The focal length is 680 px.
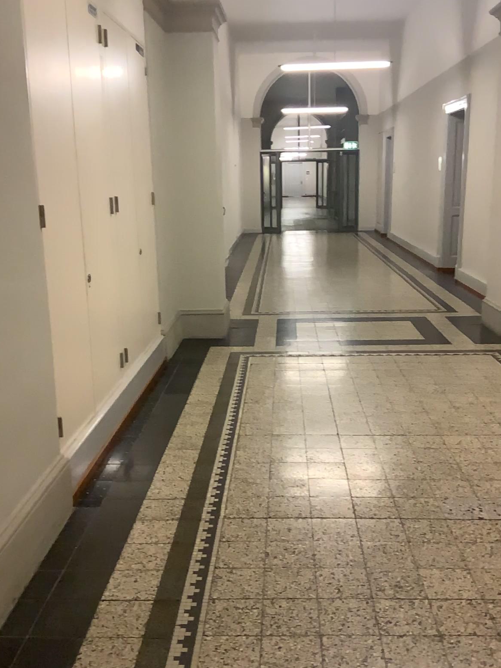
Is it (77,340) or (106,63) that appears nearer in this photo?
(77,340)

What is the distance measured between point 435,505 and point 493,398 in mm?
1677

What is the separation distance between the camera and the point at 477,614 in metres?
2.42

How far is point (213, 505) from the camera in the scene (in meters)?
3.29

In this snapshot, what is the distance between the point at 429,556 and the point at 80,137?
2.65 meters

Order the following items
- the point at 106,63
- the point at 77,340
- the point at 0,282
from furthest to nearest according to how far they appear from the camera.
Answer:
the point at 106,63 → the point at 77,340 → the point at 0,282

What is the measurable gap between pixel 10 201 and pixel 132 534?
4.90 feet

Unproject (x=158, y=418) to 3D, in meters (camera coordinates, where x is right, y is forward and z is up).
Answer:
(-0.60, 4.50, -0.55)

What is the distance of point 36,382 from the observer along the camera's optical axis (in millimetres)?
2886

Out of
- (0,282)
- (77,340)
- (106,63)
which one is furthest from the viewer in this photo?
(106,63)

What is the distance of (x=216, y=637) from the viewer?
2.36 metres

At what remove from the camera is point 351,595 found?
8.40 feet

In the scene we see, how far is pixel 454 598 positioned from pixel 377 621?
0.32 m

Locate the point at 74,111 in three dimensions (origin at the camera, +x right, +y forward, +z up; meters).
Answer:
(-0.90, 3.51, 1.14)

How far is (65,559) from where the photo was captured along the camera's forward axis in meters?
2.83

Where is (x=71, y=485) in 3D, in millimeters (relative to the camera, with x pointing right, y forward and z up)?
(-849, 3291, -719)

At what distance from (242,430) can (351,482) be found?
3.11 feet

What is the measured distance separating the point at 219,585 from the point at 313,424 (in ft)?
5.78

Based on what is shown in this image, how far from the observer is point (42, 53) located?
3.06 metres

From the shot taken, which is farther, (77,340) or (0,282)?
(77,340)

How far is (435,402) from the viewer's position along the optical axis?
461cm

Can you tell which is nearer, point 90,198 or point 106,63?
point 90,198

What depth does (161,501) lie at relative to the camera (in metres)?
3.33
